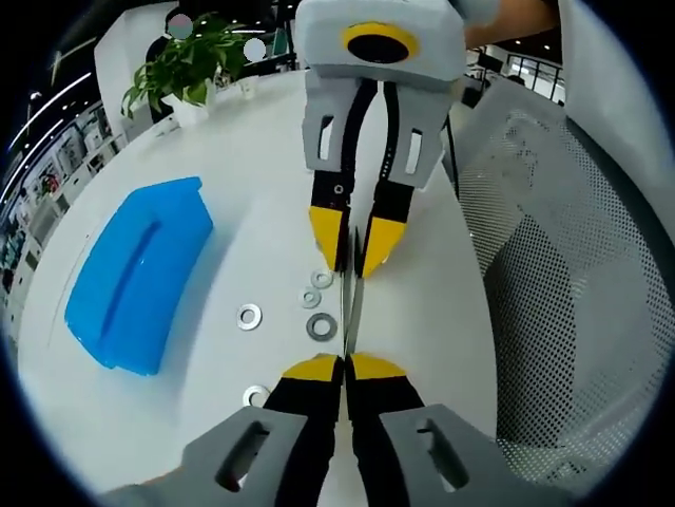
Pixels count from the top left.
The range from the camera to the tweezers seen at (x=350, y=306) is 14 cm.
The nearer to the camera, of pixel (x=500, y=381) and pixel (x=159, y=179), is pixel (x=500, y=381).
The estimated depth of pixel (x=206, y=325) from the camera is 13 cm.
